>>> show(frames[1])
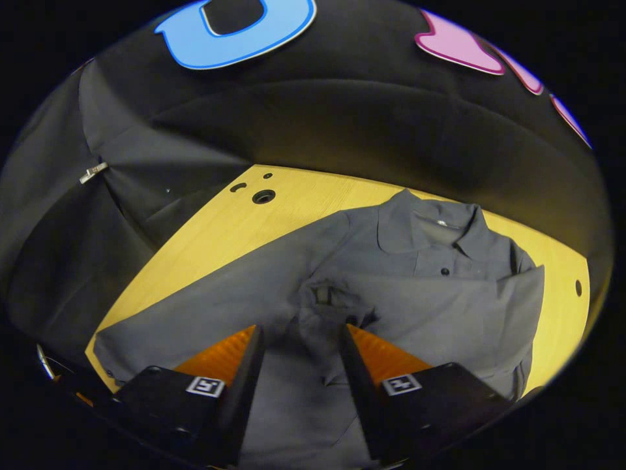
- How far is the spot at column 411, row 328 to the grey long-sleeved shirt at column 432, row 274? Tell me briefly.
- 10.0 cm or so.
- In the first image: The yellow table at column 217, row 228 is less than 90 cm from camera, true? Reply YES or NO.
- YES
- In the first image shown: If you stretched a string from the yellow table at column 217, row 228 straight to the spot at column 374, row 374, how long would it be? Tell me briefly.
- approx 41.7 cm
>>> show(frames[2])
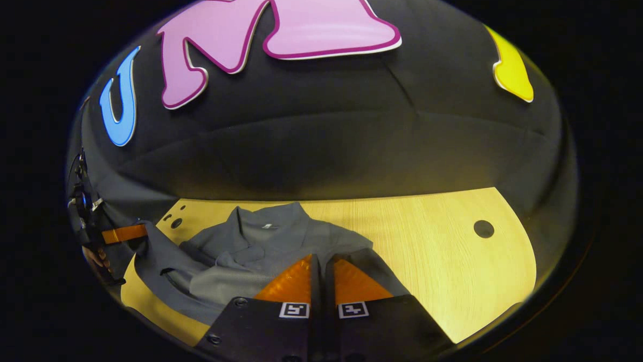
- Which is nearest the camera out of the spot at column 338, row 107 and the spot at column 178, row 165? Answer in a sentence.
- That's the spot at column 338, row 107.
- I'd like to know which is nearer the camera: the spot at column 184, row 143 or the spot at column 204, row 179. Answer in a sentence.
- The nearer one is the spot at column 184, row 143.
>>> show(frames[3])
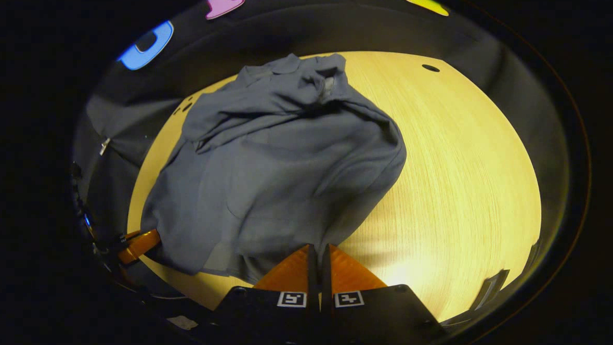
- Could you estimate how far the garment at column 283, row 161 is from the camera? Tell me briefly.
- Around 19.9 cm.
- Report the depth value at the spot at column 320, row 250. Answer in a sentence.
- It's roughly 14.3 cm from the lens.
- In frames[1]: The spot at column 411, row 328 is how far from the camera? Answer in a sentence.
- It's roughly 21.9 cm from the lens.
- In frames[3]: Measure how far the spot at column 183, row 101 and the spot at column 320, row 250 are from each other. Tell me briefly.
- Around 88.6 cm, point to point.
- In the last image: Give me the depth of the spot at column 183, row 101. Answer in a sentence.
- I'd estimate 57.2 cm.
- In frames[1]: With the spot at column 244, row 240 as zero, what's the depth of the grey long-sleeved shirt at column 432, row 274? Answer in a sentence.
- Depth difference is -10.3 cm.
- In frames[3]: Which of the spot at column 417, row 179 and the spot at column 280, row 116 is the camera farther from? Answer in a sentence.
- I'd go with the spot at column 280, row 116.
